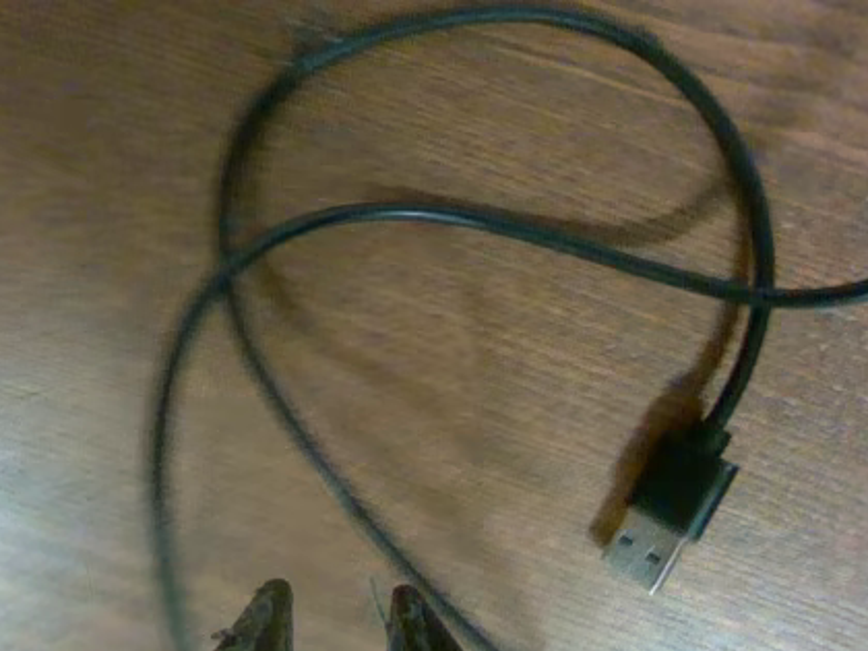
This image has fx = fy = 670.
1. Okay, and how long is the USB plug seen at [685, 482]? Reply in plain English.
Roughly 3.4 centimeters at its longest.
